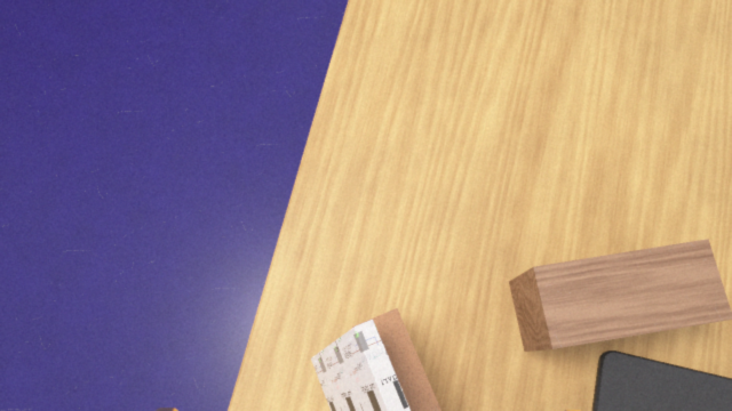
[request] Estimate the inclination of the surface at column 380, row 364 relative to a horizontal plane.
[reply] 16 degrees
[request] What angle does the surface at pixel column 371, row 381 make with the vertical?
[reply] 17 degrees
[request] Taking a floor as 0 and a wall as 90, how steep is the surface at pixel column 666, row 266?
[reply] 0 degrees
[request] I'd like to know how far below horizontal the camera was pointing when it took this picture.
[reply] 75 degrees
